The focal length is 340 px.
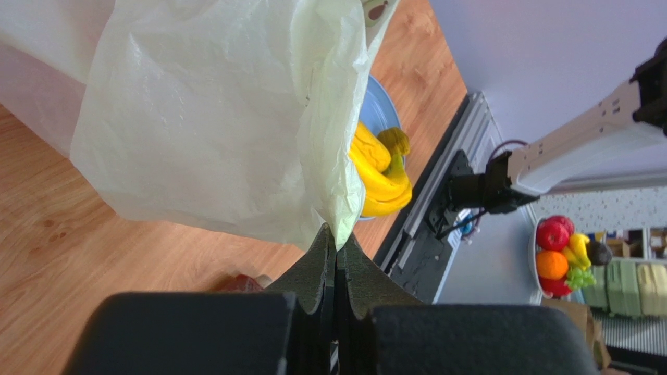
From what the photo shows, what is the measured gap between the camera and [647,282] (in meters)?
3.264

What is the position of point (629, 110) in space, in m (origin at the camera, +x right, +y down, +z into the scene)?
(0.297, -0.082, 0.341)

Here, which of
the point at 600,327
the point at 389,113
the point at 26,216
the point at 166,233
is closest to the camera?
the point at 26,216

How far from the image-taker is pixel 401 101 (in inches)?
21.77

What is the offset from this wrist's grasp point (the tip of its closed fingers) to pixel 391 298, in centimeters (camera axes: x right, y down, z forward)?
(1.3, 0.6, -7.1)

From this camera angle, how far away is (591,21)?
615 millimetres

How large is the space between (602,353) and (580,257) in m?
3.308

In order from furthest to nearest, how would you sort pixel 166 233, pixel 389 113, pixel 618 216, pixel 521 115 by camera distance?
pixel 618 216 > pixel 521 115 > pixel 389 113 > pixel 166 233

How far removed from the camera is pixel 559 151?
16.65 inches

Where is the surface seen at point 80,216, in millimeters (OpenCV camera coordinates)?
(-189, 19, 245)

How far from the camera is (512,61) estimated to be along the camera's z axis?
0.722m

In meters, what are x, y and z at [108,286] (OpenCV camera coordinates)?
(-0.174, 0.072, 0.253)

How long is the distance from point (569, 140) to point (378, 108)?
0.245 metres

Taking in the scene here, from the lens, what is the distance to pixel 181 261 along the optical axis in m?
0.291

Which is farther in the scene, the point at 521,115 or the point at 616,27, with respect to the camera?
the point at 521,115

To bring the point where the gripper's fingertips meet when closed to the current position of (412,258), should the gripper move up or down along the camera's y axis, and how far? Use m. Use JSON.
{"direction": "down", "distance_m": 0.086}

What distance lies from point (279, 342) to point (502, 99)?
88.2 centimetres

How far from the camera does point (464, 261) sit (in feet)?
2.119

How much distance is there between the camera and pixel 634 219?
2180 mm

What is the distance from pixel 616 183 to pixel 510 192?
429mm

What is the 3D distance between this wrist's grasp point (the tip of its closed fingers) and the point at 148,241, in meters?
0.200

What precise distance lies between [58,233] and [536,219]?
3.449 ft

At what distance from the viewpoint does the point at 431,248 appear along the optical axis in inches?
22.21

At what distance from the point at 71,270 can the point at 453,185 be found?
547mm

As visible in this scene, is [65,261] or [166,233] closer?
[65,261]

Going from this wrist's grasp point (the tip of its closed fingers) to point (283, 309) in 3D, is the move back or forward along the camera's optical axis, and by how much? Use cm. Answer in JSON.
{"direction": "back", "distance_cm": 11.5}

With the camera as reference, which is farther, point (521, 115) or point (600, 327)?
point (600, 327)
